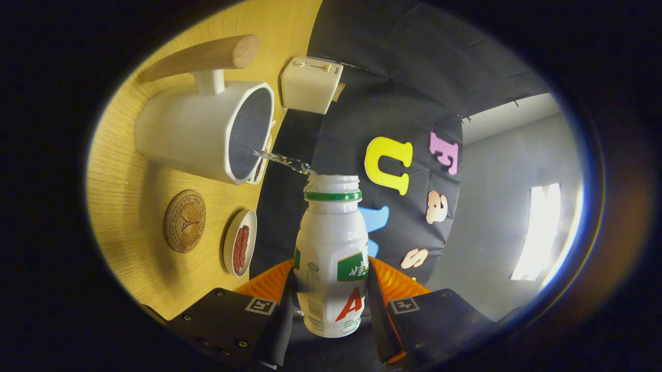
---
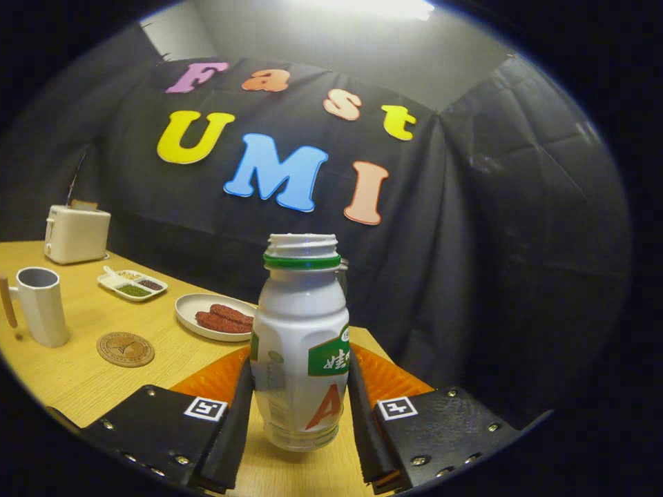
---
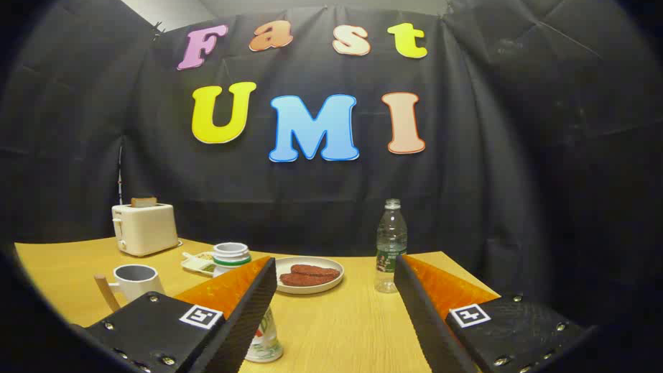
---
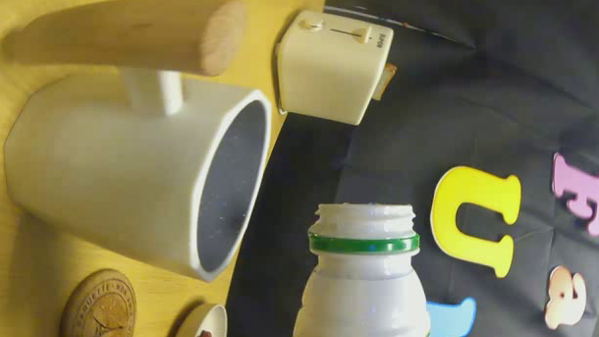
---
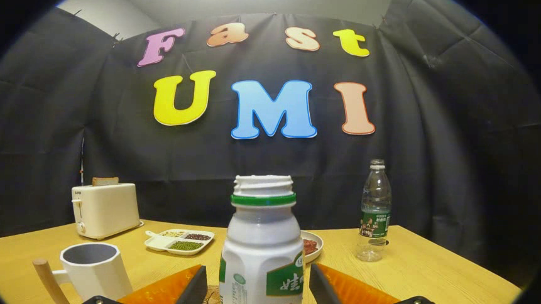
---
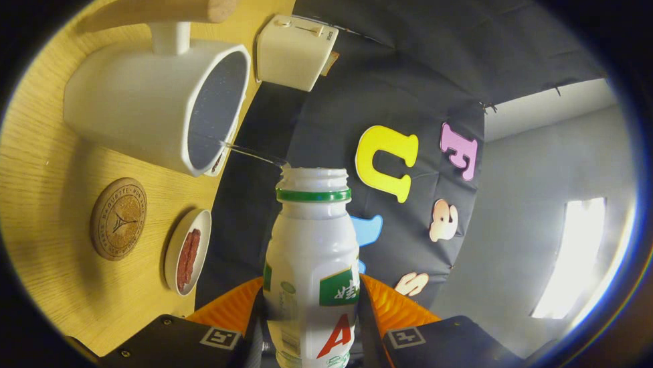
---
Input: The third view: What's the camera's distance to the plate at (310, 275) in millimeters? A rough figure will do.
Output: The plate at (310, 275) sits about 475 mm away.
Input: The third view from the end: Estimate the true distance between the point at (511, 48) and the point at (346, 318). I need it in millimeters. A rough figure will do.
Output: Approximately 1229 mm.
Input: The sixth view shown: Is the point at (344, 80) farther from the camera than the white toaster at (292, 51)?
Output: Yes.
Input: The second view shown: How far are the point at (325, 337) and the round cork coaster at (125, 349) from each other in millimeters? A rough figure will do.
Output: Around 322 mm, point to point.
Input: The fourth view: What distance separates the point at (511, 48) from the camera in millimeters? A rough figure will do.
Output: Around 908 mm.
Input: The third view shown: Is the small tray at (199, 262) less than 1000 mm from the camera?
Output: Yes.
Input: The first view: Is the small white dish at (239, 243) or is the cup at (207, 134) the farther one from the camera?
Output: The small white dish, it's more distant.
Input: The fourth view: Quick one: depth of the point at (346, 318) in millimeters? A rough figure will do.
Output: Around 87 mm.
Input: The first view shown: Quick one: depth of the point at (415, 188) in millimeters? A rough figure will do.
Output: It's 885 mm away.
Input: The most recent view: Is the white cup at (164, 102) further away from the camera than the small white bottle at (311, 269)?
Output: No.
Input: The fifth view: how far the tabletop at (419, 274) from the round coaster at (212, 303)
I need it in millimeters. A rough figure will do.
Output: That's roughly 347 mm.
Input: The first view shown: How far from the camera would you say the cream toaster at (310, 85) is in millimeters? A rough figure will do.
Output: I'd say 359 mm.
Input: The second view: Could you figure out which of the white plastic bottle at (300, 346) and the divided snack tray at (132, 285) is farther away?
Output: The divided snack tray, it's more distant.
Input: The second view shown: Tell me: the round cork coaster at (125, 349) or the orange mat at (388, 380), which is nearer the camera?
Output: The orange mat, it seems.
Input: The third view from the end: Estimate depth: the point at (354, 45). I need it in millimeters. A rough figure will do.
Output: It's 436 mm away.
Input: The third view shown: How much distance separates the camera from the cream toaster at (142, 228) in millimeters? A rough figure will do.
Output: Around 514 mm.
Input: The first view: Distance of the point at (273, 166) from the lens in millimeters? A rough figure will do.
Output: Roughly 695 mm.
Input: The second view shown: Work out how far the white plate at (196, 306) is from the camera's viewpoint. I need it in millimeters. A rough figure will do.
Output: That's 398 mm.
